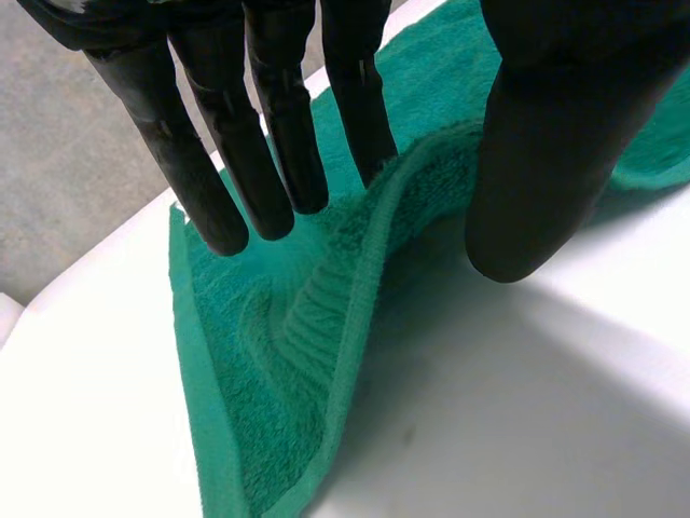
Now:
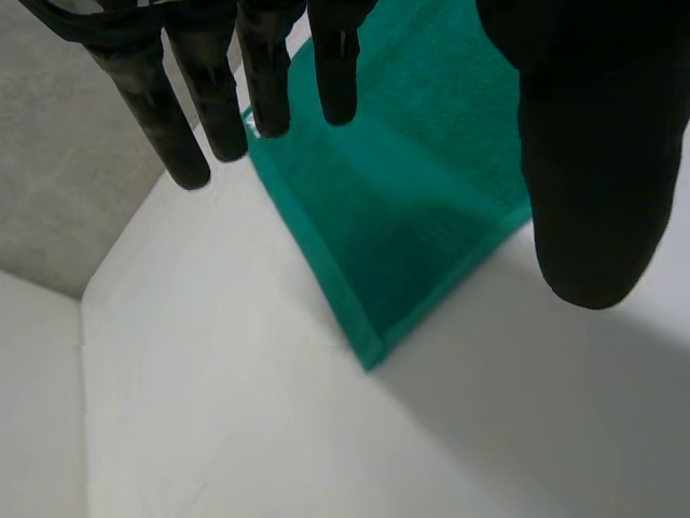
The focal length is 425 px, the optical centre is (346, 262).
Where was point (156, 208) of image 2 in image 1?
[137, 227]
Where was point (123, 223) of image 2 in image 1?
[101, 235]
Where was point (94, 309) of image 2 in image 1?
[29, 321]
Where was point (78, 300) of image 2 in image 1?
[23, 306]
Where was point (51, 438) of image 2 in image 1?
out of view
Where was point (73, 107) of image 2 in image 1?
[85, 102]
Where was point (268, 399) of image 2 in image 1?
out of view
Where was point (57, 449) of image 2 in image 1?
out of view
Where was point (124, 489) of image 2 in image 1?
out of view
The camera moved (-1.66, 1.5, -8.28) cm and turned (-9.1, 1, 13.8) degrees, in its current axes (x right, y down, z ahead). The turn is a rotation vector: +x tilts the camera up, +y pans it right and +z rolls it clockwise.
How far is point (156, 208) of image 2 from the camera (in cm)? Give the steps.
Same point in image 1: (137, 227)
Lens distortion: small
With the camera's turn undone = (137, 227) rotated by (9.1, -1, -13.8) degrees = (114, 211)
Parallax in x = 114 - 156 = -42 px
Pixels from centre = 114 - 346 = -232 px
Depth = (focal length * move right - pixels from centre * move ahead) / parallax = (425 * (-1.66) - (-232) * (-8.28)) / (-42) = (-705.5 - 1920.96) / (-42) = -2626.46 / (-42) = 62.5 cm
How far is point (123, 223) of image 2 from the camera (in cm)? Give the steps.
Same point in image 1: (101, 235)
Lens distortion: small
With the camera's turn undone = (101, 235) rotated by (9.1, -1, -13.8) degrees = (81, 228)
Parallax in x = 81 - 123 = -42 px
Pixels from centre = 81 - 346 = -265 px
Depth = (focal length * move right - pixels from centre * move ahead) / parallax = (425 * (-1.66) - (-265) * (-8.28)) / (-42) = (-705.5 - 2194.2) / (-42) = -2899.7 / (-42) = 69.0 cm
